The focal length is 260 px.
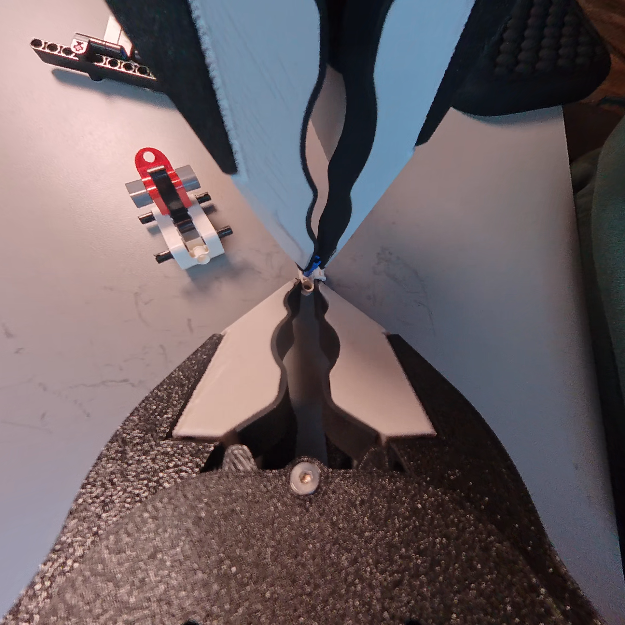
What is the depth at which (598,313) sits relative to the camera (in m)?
0.18

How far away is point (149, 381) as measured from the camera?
0.13m

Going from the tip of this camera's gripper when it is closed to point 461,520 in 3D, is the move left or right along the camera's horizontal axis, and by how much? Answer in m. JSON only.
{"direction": "right", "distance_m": 0.026}

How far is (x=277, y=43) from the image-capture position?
0.05 metres

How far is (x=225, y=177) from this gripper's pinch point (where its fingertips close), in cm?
8.9

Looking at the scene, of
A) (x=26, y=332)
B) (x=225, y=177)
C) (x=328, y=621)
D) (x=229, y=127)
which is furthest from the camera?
(x=225, y=177)

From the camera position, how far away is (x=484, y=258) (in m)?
0.18

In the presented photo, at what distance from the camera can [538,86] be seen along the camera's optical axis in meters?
0.21

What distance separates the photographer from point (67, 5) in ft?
0.56

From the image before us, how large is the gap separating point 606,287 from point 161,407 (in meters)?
0.24

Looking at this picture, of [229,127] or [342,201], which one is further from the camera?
[342,201]

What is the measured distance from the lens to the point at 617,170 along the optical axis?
175 millimetres

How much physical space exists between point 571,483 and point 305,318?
183 mm

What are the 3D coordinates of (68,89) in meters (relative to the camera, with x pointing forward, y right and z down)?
(0.159, -0.147, -0.135)

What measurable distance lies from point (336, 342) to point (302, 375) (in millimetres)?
53

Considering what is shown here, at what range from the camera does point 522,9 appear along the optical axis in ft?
0.72

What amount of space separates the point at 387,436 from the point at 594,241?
208 mm

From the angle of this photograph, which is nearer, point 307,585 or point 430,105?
point 307,585

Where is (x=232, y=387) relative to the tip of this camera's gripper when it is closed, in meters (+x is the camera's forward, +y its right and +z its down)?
(-0.077, -0.023, 0.036)

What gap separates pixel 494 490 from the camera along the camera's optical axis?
2.13 inches

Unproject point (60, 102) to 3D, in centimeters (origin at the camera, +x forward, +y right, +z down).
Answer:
(15.6, -15.0, -12.5)

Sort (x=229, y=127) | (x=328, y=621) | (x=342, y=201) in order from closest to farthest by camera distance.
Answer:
(x=328, y=621), (x=229, y=127), (x=342, y=201)

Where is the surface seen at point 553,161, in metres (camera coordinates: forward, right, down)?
(0.212, 0.195, -0.122)

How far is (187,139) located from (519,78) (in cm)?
24.9

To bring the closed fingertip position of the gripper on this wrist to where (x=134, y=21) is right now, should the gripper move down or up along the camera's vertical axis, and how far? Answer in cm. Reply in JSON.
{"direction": "up", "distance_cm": 3.6}

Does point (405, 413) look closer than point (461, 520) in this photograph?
No

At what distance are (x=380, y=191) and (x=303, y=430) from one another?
0.12 meters
